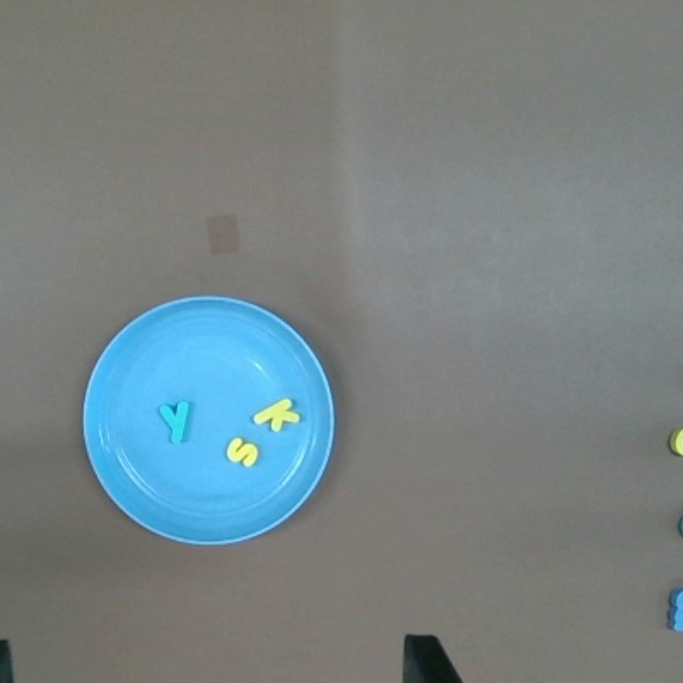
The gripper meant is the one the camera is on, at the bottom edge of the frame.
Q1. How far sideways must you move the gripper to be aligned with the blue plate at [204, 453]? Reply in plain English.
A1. Measured left/right from the fingertips, the blue plate at [204, 453] sits 0.030 m to the left.

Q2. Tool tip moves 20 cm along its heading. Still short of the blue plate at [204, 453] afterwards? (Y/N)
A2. Y.

